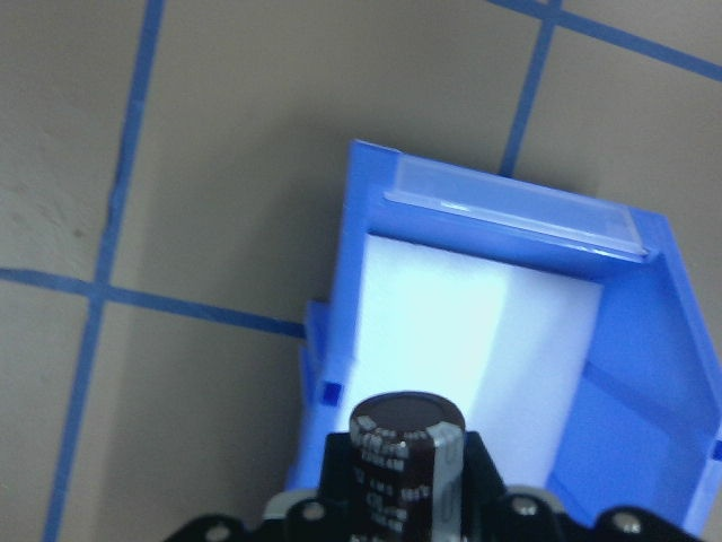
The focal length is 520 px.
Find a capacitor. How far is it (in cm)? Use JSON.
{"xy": [407, 434], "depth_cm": 12.6}
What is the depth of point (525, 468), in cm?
37.1
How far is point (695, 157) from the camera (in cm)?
37.0
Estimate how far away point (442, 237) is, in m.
0.324
